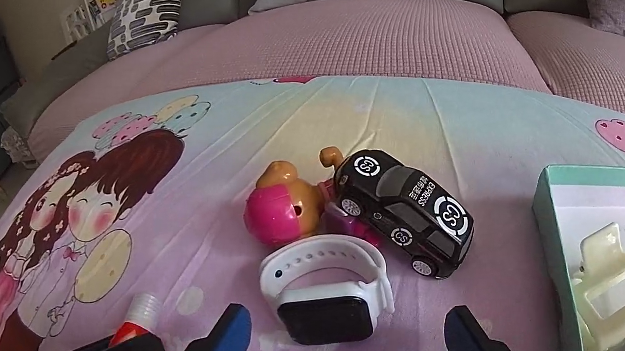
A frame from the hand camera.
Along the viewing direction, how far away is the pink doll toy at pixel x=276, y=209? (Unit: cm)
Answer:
14.7 centimetres
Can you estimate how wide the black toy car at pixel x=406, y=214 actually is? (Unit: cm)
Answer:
3.3 centimetres
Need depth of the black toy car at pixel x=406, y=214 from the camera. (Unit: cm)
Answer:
13.2 centimetres
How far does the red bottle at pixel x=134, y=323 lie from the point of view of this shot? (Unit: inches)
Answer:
5.3 inches
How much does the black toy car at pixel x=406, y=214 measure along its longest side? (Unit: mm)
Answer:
70 millimetres
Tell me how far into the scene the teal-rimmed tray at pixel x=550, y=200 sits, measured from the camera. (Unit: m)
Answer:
0.127 metres
